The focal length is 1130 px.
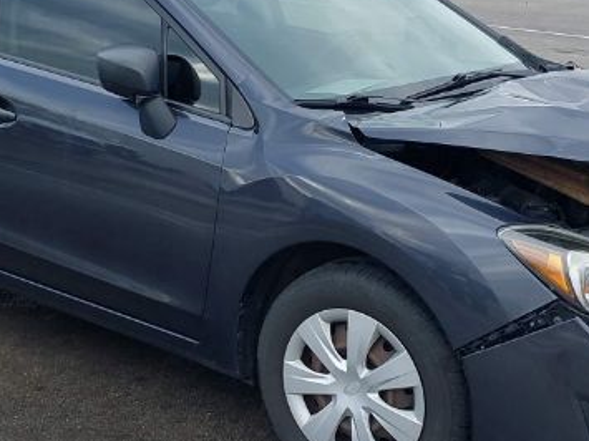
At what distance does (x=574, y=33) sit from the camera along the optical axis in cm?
1486

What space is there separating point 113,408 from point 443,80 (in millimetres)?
1641

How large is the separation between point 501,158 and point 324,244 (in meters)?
0.58

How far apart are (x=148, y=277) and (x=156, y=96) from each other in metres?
0.60

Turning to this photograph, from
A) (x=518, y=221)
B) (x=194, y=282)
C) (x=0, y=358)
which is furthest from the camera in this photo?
(x=0, y=358)

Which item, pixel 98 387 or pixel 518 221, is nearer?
pixel 518 221

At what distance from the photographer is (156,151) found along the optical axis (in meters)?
3.68

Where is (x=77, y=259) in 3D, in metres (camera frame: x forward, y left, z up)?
(3.99, 0.76, -0.13)

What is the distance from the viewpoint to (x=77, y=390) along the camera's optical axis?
4.12m

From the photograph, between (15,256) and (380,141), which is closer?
(380,141)

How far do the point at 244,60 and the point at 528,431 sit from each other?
148cm

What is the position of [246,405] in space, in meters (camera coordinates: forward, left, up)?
(4.05, 0.17, -0.65)

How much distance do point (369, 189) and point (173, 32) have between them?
39.0 inches

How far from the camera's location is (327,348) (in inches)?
132

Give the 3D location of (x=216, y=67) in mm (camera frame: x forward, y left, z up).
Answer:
(3667, 253, 499)

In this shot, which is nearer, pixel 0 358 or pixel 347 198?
pixel 347 198

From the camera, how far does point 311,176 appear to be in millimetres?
3347

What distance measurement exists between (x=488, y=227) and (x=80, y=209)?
1526 millimetres

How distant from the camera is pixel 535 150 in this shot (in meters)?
3.13

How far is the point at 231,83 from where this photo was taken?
143 inches

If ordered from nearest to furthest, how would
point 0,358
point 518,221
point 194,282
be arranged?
point 518,221, point 194,282, point 0,358

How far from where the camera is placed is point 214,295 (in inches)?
143

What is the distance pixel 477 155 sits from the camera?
333 cm
